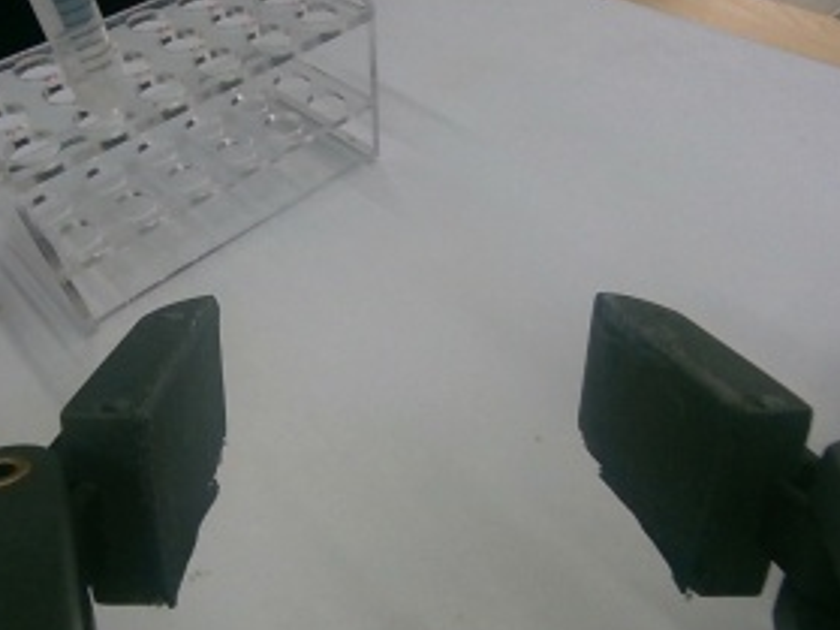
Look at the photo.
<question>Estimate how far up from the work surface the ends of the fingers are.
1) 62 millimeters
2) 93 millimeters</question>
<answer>2</answer>
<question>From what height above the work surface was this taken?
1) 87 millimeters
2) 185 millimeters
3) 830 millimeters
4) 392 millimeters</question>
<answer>2</answer>
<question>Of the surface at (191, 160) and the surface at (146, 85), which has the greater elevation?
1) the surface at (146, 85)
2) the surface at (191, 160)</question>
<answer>1</answer>
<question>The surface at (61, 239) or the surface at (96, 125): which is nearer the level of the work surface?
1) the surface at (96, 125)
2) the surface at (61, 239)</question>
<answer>2</answer>
